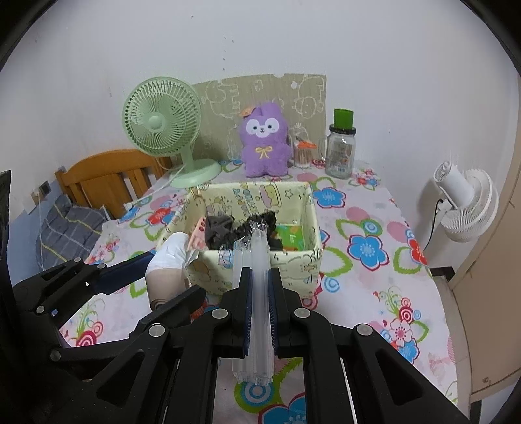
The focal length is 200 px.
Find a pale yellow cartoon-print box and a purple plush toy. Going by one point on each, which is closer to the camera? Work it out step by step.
Pale yellow cartoon-print box: pixel (290, 199), depth ≈ 32.5 cm
Purple plush toy: pixel (263, 131), depth ≈ 50.0 cm
Depths: 32.5 < 50.0
Answer: pale yellow cartoon-print box
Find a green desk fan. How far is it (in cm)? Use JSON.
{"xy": [161, 111], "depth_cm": 36.9}
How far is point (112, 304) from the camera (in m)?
0.261
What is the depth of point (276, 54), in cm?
42.7
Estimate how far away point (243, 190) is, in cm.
32.6
